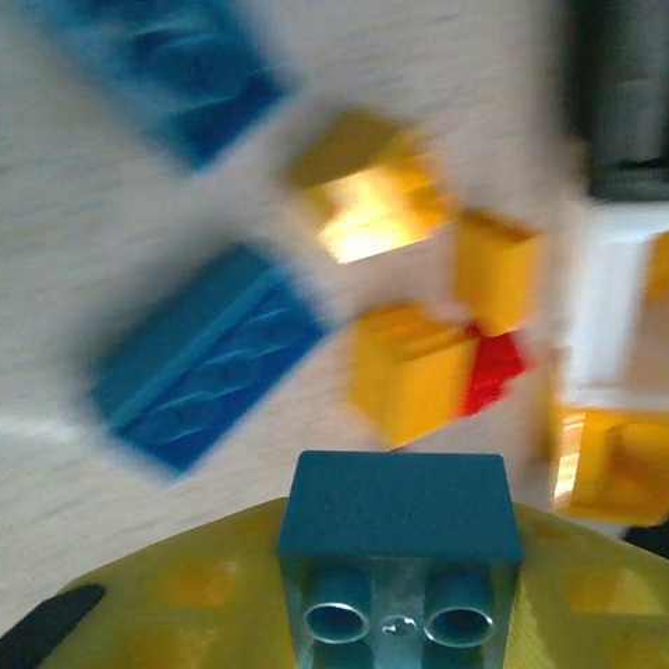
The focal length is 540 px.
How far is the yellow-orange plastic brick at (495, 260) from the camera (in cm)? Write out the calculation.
Physical size ≈ 4.6 cm
Opposite edges: (490, 335), (499, 218)
Size in pixels = sqrt((499 - 490)^2 + (335 - 218)^2) = 117 px
Depth = focal length * physical size / size in pixels = 540 * 4.6 / 117 = 21.2 cm
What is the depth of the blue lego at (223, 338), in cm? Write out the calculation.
Physical size ≈ 5.8 cm
Opposite edges: (121, 439), (288, 276)
Size in pixels = sqrt((288 - 121)^2 + (439 - 276)^2) = 233 px
Depth = focal length * physical size / size in pixels = 540 * 5.8 / 233 = 13.4 cm
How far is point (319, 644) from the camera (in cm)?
8.0
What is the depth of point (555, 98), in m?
0.214
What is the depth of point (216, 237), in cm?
15.0
